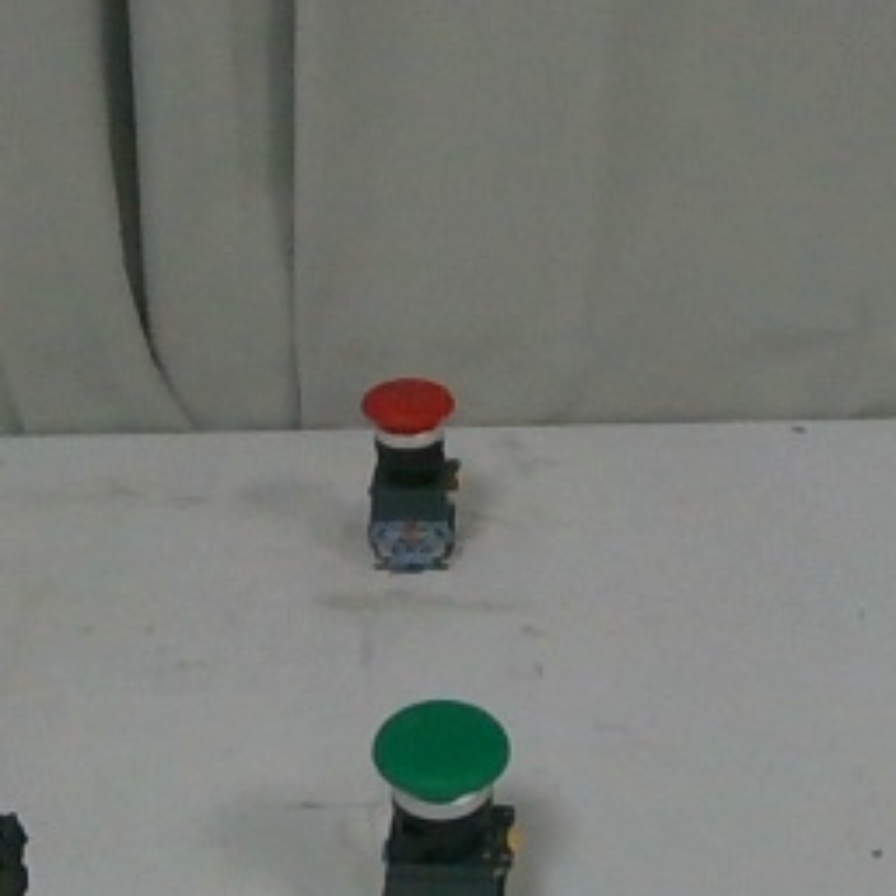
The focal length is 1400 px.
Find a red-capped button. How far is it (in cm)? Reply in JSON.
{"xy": [407, 404], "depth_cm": 57.1}
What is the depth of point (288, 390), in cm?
69.4
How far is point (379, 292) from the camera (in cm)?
65.7
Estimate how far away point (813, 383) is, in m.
0.689
